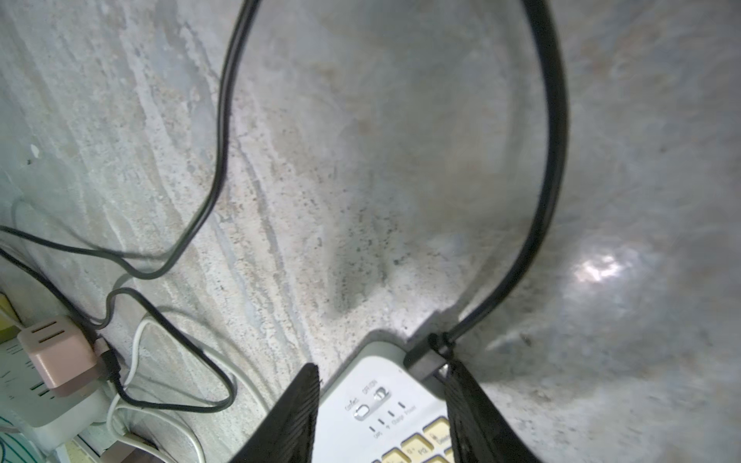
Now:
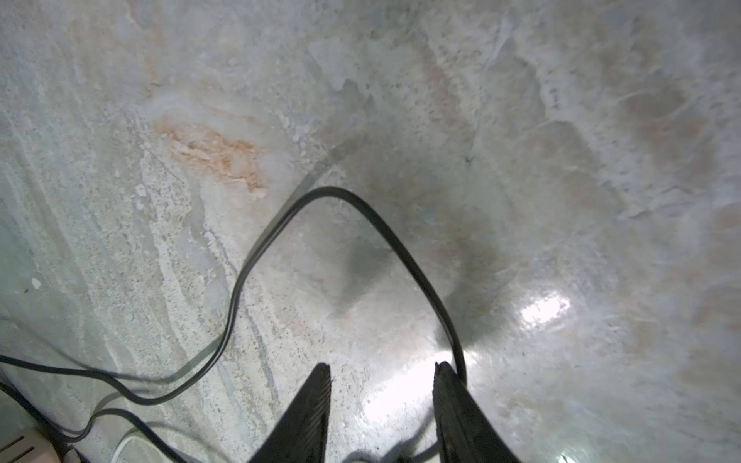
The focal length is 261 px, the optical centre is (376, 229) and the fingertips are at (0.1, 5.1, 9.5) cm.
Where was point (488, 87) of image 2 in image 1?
out of view
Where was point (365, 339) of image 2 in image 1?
[393, 163]
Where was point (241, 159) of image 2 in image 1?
out of view
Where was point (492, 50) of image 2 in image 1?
out of view
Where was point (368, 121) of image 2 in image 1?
out of view
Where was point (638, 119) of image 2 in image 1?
out of view
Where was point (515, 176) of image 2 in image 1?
out of view
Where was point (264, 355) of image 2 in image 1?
[264, 207]
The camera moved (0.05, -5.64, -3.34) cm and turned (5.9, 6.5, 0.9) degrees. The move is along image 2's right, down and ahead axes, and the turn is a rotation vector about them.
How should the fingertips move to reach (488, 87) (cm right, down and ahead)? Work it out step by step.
Match in image 1: out of view, so can't triangulate
Depth by eye ~ 8.3 cm
Right of the camera ~ 3.5 cm
Down from the camera ~ -4.2 cm
From the fingertips = (right, down, depth) - fingertips = (3.5, -4.2, 8.3) - (0.1, 5.1, 9.5) = (3.4, -9.3, -1.2) cm
Between the fingers? no
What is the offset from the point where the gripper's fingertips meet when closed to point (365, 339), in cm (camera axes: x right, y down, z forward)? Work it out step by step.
Match in image 1: (393, 163)
Lens distortion: small
With the camera's turn undone = (393, 163) rotated by (-5.9, -6.5, -0.9) degrees = (362, 191)
Shift in y = 191 - 339 = -148 px
Pixels from centre = 191 - 229 = -38 px
Depth = (focal length * move down - pixels from centre * move ahead) / shift = (261 * (-5.64) - (-38) * (-3.34)) / (-148) = (-1472.04 - 126.92) / (-148) = -1598.96 / (-148) = 10.8 cm
Right of the camera ~ -0.5 cm
Down from the camera ~ 4.3 cm
From the fingertips = (right, down, depth) - fingertips = (-0.5, 4.3, 10.8) - (0.1, 5.1, 9.5) = (-0.6, -0.8, 1.3) cm
Between the fingers? maybe
